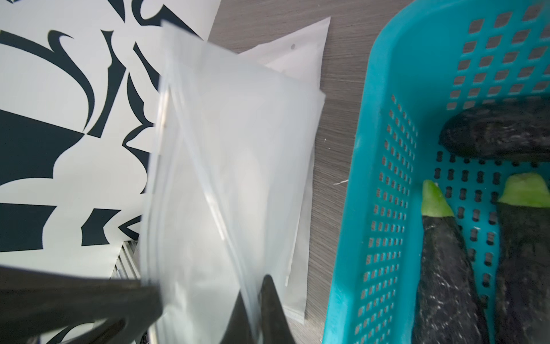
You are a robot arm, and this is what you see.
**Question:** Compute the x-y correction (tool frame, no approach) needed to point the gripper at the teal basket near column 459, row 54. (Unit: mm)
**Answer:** I'd say 131 mm to the right and 97 mm up.

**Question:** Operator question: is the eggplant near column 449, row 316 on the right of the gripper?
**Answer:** yes

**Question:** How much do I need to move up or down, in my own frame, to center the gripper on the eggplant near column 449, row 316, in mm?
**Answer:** Nudge it 54 mm down.

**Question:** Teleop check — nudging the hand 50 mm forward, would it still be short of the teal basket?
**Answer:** yes

